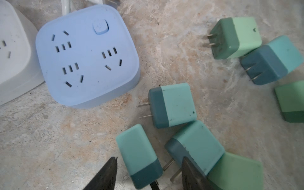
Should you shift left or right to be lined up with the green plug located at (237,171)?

right

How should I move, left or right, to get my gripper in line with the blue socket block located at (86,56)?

left

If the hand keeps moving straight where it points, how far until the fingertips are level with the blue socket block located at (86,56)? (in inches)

2.3 inches

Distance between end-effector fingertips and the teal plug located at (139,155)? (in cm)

1.0 centimeters

